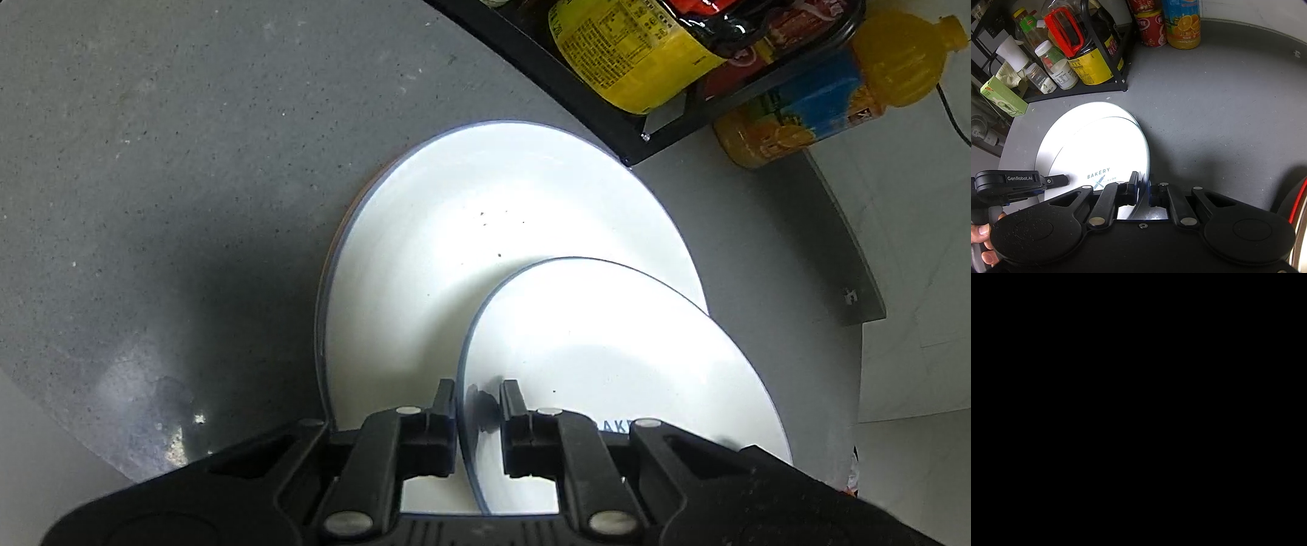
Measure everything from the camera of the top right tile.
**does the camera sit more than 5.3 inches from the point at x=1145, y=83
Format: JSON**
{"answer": true}

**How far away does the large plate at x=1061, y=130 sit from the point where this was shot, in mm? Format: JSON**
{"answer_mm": 231}

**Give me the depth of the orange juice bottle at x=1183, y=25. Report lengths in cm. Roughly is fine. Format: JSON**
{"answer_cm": 25}

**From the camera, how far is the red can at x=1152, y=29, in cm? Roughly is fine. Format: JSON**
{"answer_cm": 29}

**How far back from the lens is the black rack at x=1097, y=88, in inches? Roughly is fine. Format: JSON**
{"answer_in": 12}

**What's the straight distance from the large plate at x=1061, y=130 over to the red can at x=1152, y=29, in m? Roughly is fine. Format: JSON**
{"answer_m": 0.29}

